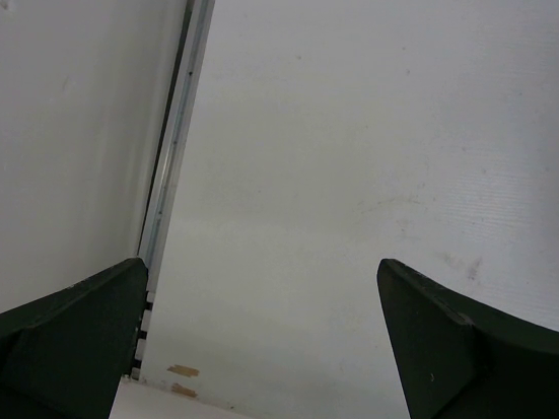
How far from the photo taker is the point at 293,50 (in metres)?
0.388

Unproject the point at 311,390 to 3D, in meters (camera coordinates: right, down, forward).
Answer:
(0.028, 0.155, 0.333)

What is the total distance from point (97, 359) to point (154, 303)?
0.935 ft

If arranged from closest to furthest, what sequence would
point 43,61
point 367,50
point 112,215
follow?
1. point 43,61
2. point 367,50
3. point 112,215

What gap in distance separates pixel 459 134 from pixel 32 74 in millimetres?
343

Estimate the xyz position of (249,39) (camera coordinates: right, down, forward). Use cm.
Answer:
(-3.0, -16.9, 40.1)

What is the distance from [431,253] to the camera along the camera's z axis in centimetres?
33.1

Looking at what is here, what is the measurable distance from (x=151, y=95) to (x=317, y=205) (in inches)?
9.35

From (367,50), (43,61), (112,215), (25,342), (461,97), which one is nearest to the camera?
(25,342)

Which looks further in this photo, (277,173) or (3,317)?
(277,173)

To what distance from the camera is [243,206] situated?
0.373 metres

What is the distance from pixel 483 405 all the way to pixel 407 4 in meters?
0.382

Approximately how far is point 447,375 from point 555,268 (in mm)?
284

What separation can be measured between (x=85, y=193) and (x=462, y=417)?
368 mm

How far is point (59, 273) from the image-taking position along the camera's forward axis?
0.348 metres

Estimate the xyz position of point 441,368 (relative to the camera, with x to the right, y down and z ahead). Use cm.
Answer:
(3.8, 3.8, 9.2)

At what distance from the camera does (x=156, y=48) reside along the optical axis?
455mm

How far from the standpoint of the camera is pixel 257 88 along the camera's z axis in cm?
39.0

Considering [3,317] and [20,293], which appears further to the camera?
[20,293]

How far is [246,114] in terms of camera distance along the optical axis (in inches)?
15.28

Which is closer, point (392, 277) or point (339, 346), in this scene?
point (392, 277)

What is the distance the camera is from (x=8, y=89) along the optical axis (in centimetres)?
28.1

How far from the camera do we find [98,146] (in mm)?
381
